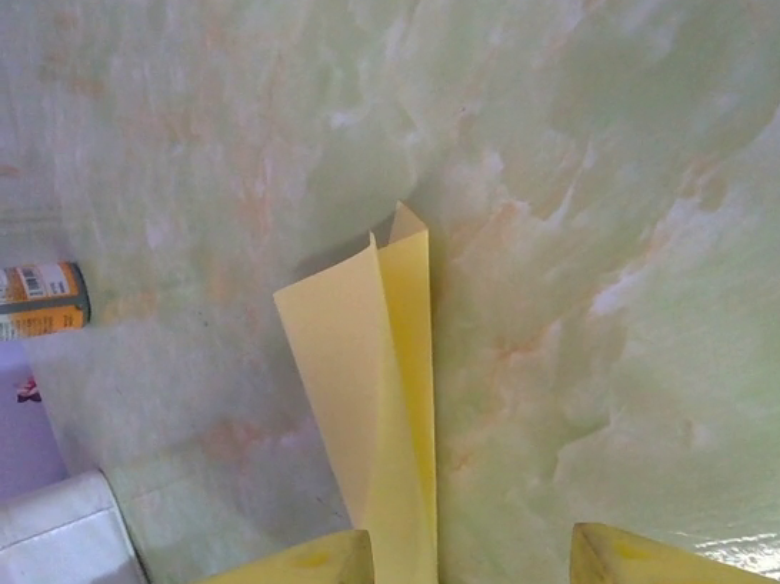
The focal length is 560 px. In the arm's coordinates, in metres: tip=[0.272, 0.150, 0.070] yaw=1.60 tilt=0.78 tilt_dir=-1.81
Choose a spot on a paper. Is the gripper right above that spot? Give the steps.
Paper: at (375, 421)
Spot straight below the gripper: (637, 440)
Gap right in the picture ≈ -0.090 m
Gap up in the picture ≈ -0.015 m (as if seen from straight overhead; perspective puts the point's pixel above the landing spot)
Picture right, in the arm's axes = (cos(yaw), sin(yaw)) = (cos(1.60), sin(1.60)) = (-0.029, 1.000)
Picture up, in the arm's axes = (-sin(yaw), cos(yaw)) = (-1.000, -0.029)
Move = gap right * picture right + gap up * picture up = -0.090 * (-0.029, 1.000) + (-0.015) * (-1.000, -0.029) = (0.018, -0.090) m
New position = tip + move = (0.272, 0.150) + (0.018, -0.090) = (0.290, 0.060) m
Length of the move = sqrt(0.018^2 + (-0.090)^2) = 0.092 m
Lined up (within 0.02 m)? 0.092 >= 0.02, so no
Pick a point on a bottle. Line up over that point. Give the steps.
Bottle: at (40, 300)
Spot straight below the gripper: (637, 440)
Gap right in the picture ≈ -0.435 m
Gap up in the picture ≈ -0.004 m
Picture right, in the arm's axes = (cos(yaw), sin(yaw)) = (cos(1.60), sin(1.60)) = (-0.029, 1.000)
Picture up, in the arm's axes = (-sin(yaw), cos(yaw)) = (-1.000, -0.029)
Move = gap right * picture right + gap up * picture up = -0.435 * (-0.029, 1.000) + (-0.004) * (-1.000, -0.029) = (0.017, -0.435) m
New position = tip + move = (0.272, 0.150) + (0.017, -0.435) = (0.289, -0.285) m
Length of the move = sqrt(0.017^2 + (-0.435)^2) = 0.435 m
Lined up to begin with (within 0.02 m)? 0.435 >= 0.02, so no
